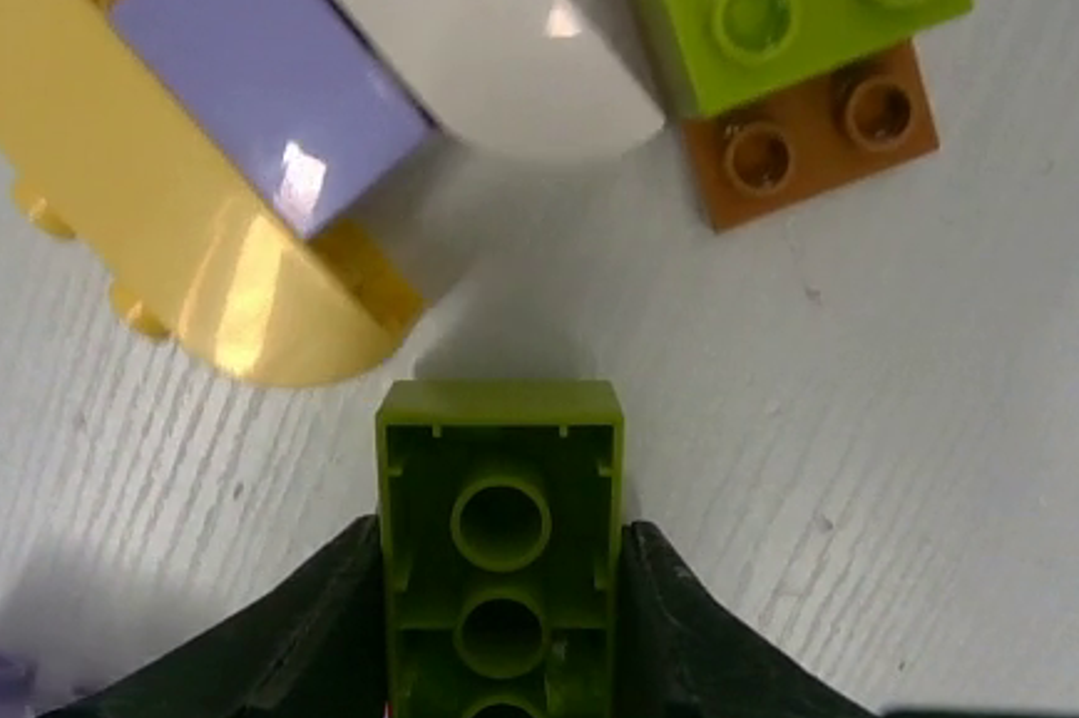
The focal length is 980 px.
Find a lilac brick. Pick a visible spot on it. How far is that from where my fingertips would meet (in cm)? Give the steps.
Where the fingertips would meet: at (495, 543), depth ~ 14.9 cm
Lilac brick: at (229, 21), depth ~ 9.6 cm
Forward = object depth - fingertip depth = 9.6 - 14.9 = -5.3 cm
Right of the fingertips ~ -2.5 cm
Down from the fingertips ~ -5.8 cm
Distance = sqrt(forward**2 + right**2 + down**2) = sqrt((-5.3)**2 + (-2.5)**2 + (-5.8)**2) = 8.2 cm
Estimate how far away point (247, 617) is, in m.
0.103
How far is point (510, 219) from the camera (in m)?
0.133
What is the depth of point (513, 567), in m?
0.123
